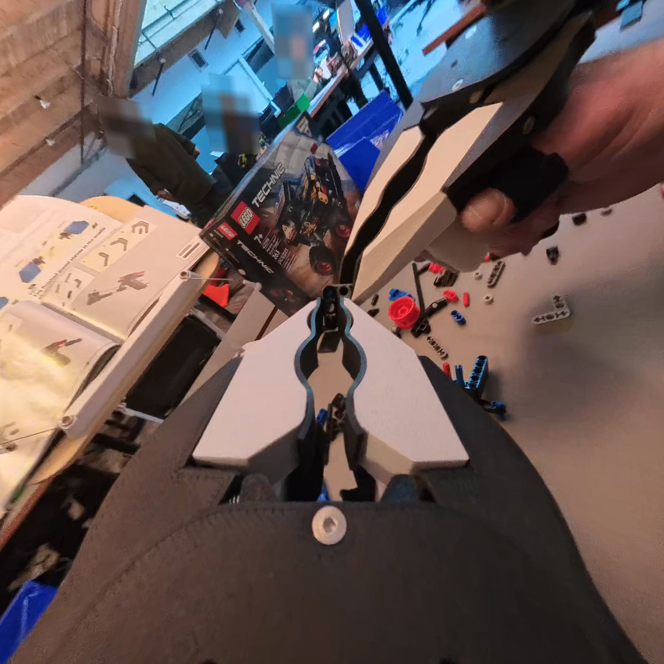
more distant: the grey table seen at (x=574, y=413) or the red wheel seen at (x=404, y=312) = the red wheel
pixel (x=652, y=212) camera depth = 21.2 centimetres
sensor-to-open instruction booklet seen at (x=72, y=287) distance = 33.1 centimetres
